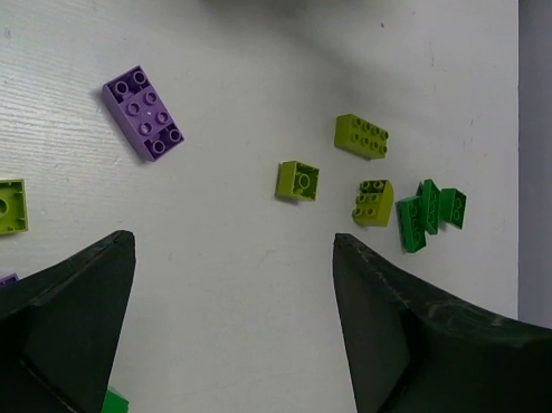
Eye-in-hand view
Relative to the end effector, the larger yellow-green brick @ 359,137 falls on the right.
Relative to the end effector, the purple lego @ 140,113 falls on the left.
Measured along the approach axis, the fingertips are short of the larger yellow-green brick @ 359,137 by 25.0 centimeters.
